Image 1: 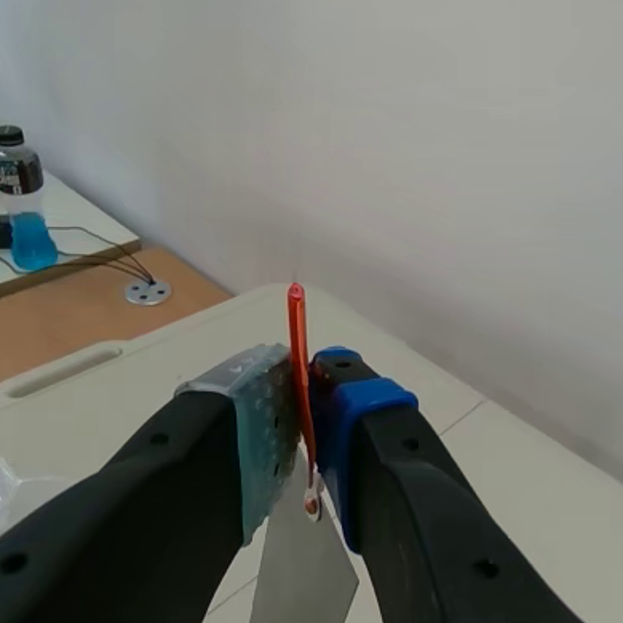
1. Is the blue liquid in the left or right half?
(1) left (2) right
(1) left
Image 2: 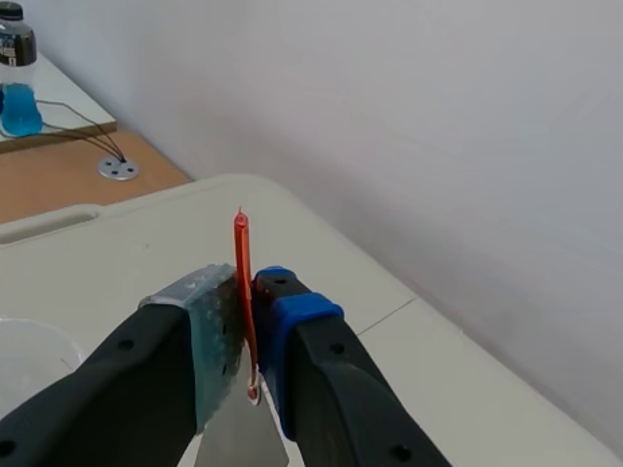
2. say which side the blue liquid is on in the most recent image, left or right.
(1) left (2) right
(1) left
